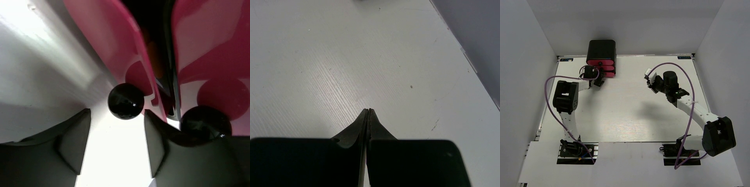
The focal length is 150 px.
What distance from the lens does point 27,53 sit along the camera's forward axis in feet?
0.292

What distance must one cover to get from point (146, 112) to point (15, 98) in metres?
0.096

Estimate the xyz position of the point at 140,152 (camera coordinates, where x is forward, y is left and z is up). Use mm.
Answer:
(358, -44, -136)

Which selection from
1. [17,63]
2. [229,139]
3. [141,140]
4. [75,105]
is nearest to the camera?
[229,139]

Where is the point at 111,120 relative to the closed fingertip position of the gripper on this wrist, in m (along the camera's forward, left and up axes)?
(0.044, 0.008, -0.016)

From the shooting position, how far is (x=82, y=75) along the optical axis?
12.7cm

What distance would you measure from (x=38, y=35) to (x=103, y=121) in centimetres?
11.7

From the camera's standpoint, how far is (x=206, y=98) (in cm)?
8.5

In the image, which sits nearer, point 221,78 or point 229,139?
point 229,139

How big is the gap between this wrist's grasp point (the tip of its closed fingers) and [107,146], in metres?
0.089

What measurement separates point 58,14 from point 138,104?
0.262 feet

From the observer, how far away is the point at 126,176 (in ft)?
1.167

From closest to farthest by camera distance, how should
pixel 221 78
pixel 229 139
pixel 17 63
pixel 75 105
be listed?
pixel 229 139 → pixel 221 78 → pixel 17 63 → pixel 75 105

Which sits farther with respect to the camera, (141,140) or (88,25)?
(141,140)

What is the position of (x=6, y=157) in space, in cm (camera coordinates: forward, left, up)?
(4.8, 3.6, -2.0)

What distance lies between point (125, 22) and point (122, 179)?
0.362m

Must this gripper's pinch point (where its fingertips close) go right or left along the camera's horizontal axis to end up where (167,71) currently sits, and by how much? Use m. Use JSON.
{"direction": "right", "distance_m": 0.032}

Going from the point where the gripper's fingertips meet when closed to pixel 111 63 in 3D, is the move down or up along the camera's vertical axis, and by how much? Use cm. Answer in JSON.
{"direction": "up", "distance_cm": 4.0}

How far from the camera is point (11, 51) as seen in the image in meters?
0.083

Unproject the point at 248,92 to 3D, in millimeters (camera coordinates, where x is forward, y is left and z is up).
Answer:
(66, -55, 1)

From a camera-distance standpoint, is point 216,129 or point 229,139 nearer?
point 229,139

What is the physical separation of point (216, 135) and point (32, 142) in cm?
9.3

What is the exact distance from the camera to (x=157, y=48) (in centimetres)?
8.1

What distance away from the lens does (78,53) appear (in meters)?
0.115

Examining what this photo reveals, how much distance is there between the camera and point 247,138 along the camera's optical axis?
0.111 feet

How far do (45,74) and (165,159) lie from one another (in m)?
0.090

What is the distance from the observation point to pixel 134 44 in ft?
0.232
